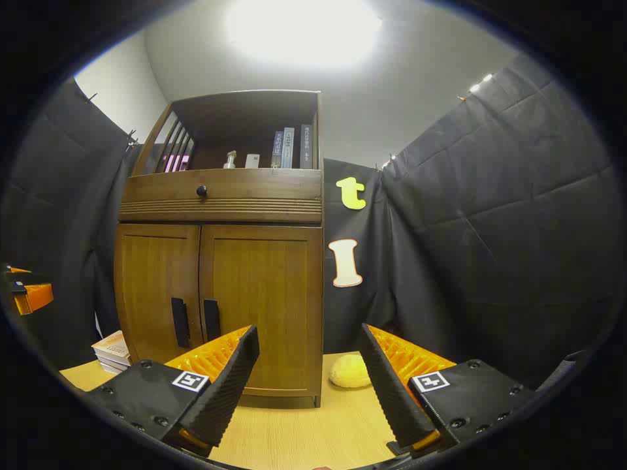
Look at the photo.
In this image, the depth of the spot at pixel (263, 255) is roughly 0.44 m.
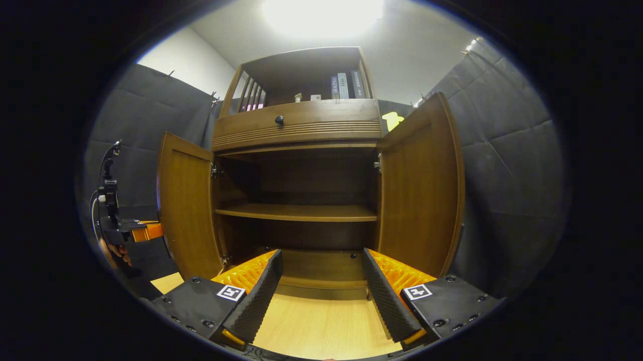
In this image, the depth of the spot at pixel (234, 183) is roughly 0.58 m.
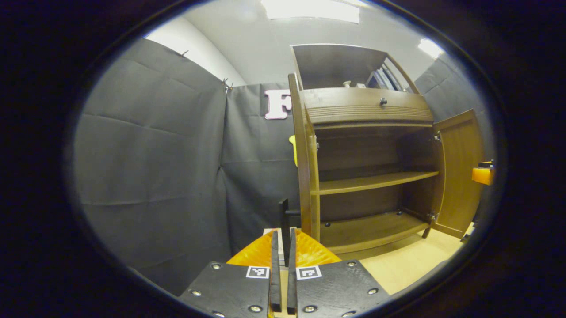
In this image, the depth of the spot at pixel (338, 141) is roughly 0.28 m.
